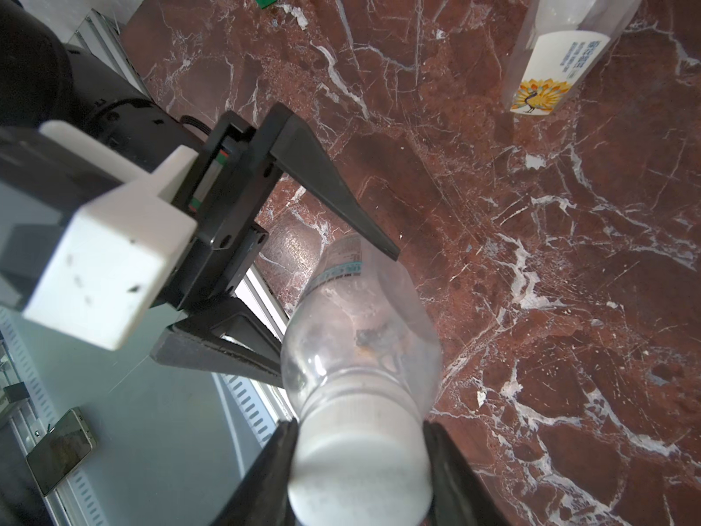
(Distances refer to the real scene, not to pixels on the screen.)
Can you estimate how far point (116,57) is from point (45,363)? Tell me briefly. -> The distance from point (45,363) to point (116,57) is 51.5 cm.
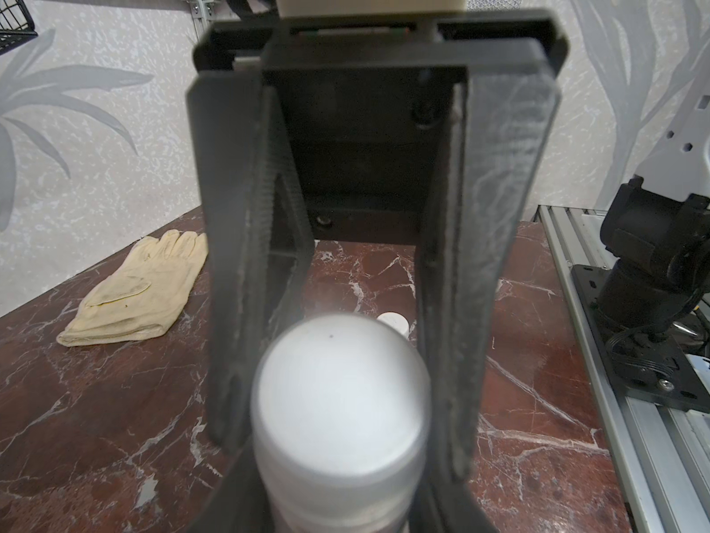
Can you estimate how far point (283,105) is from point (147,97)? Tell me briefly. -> The distance from point (147,97) to point (283,105) is 68.2 cm.
